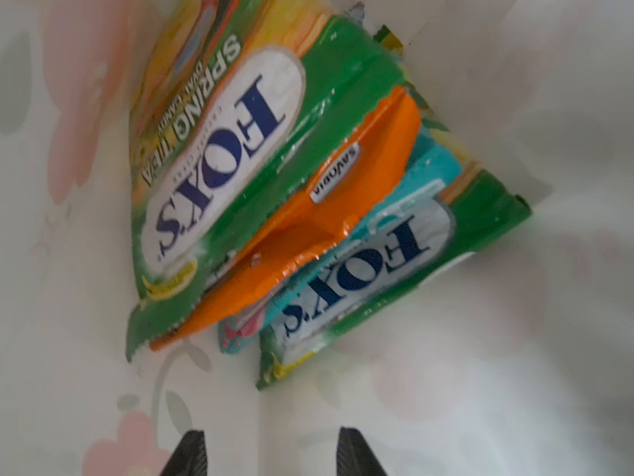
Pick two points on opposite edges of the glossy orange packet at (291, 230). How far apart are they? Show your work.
Physical size ≈ 2.0 cm
Edges: (273, 213), (319, 257)
Size in the image = √((319 - 273)² + (257 - 213)²) = 64 px
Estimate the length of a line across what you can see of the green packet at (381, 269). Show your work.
Physical size ≈ 13.6 cm
Edges: (260, 351), (505, 187)
Size in the image = √((505 - 260)² + (351 - 187)²) = 295 px
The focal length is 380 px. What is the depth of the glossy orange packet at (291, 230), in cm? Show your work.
Distance = focal length × physical size / size in the image = 380 × 2.0 / 64 = 11.9 cm
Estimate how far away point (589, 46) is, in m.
0.160
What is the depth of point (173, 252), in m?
0.157
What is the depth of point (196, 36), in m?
0.164
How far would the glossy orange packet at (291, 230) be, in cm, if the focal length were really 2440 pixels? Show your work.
Distance = focal length × physical size / size in the image = 2440 × 2.0 / 64 = 76.2 cm
